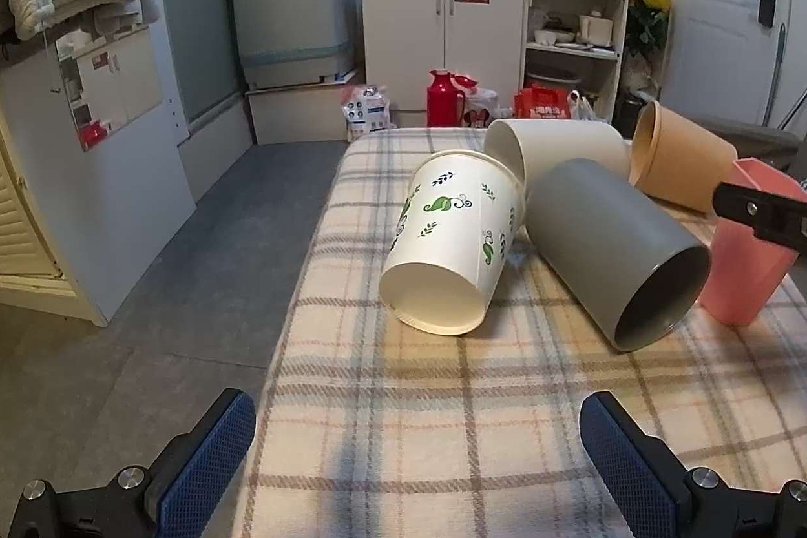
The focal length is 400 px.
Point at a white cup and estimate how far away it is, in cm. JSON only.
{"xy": [461, 216], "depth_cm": 18.5}
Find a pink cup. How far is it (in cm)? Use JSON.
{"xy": [748, 268], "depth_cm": 17.3}
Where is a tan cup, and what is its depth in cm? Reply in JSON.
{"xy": [680, 160], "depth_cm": 26.4}
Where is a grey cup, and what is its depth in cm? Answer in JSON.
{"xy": [630, 262], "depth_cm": 16.1}
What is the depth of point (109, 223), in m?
0.88
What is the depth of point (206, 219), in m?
1.27
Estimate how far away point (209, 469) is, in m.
0.08
